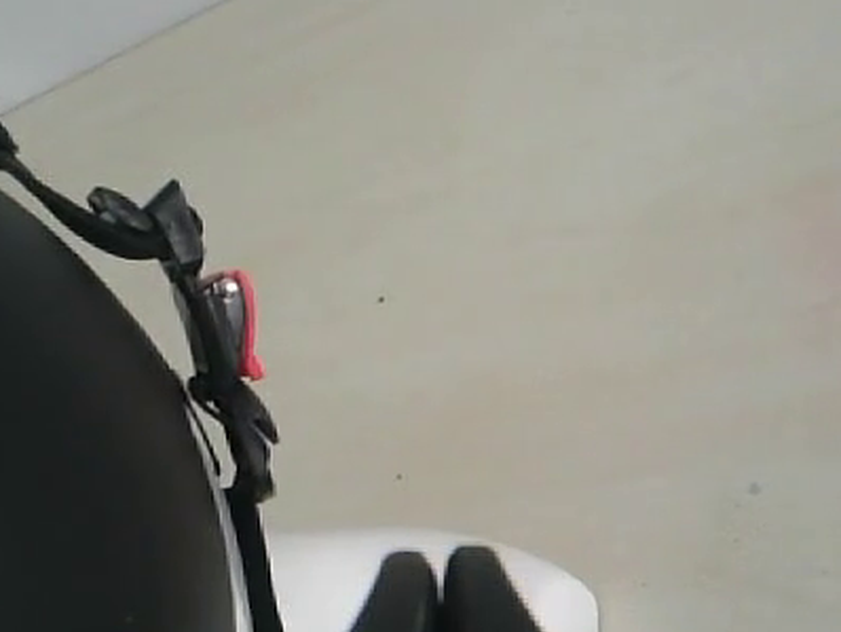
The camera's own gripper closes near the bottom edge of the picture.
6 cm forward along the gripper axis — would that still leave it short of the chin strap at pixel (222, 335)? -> Yes
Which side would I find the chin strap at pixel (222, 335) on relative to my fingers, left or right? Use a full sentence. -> To reach the chin strap at pixel (222, 335), the hand has to go left.
